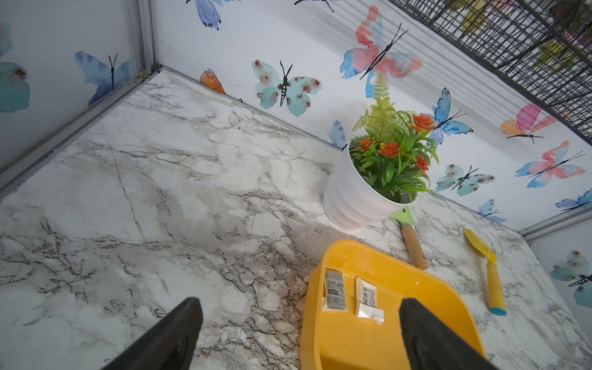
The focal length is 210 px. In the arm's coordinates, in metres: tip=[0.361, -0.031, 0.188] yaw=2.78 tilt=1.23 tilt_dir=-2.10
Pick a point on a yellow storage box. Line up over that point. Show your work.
Yellow storage box: pixel (352, 346)
Going straight down, the gripper lands at: (230, 350)
Offset right in the picture ≈ 0.151 m
Offset up in the picture ≈ 0.008 m
Picture right, in the arm's axes = (cos(yaw), sin(yaw)) = (cos(2.78), sin(2.78)) = (-0.935, 0.354)
Picture up, in the arm's axes = (-sin(yaw), cos(yaw)) = (-0.354, -0.935)
Move = offset right × picture right + offset up × picture up = 0.151 × (-0.935, 0.354) + 0.008 × (-0.354, -0.935) = (-0.144, 0.046) m
Goal = tip + move = (0.361, -0.031) + (-0.144, 0.046) = (0.217, 0.015) m
Length of the move = √((-0.144)² + 0.046²) = 0.151 m
Lined up already (within 0.02 m)? 0.151 ≥ 0.02, so no
